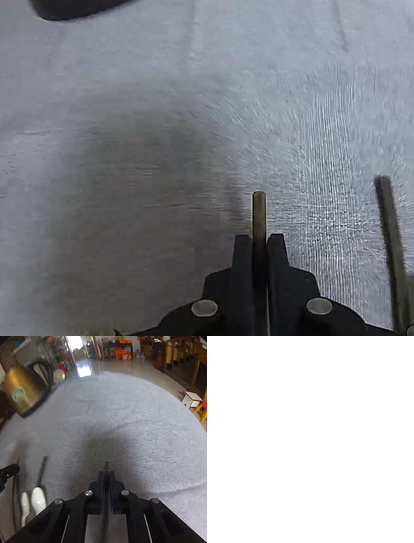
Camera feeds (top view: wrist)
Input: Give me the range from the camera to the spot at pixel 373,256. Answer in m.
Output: 0.151
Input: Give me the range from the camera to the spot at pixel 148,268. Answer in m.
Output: 0.160
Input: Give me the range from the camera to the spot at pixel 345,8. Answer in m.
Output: 0.239
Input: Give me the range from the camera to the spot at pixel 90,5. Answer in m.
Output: 0.251
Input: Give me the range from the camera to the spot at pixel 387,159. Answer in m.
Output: 0.174
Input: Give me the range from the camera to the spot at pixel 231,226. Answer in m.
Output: 0.166
